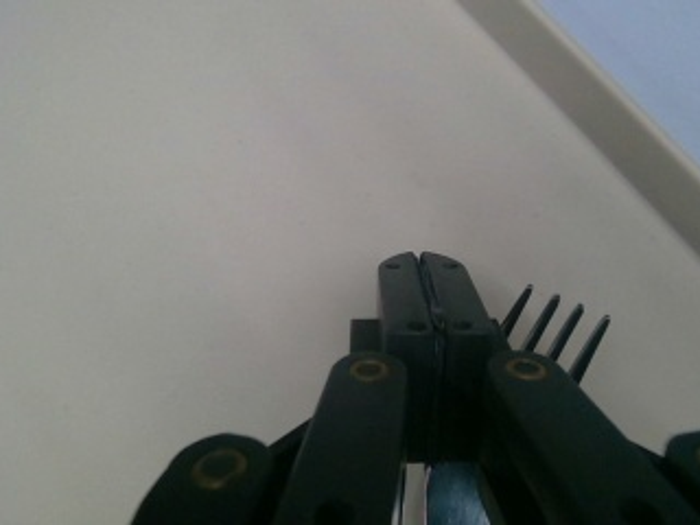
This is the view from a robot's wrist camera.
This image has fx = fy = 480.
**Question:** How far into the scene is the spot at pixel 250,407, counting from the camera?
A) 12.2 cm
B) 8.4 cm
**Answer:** A

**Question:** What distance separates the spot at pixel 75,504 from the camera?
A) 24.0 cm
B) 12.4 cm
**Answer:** B

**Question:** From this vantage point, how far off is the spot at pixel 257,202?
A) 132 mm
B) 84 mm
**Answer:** A

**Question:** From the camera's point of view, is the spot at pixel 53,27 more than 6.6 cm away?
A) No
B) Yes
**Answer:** B

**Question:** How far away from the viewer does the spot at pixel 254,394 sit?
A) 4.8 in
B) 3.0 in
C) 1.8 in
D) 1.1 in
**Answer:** A

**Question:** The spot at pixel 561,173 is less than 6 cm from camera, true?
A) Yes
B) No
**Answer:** B

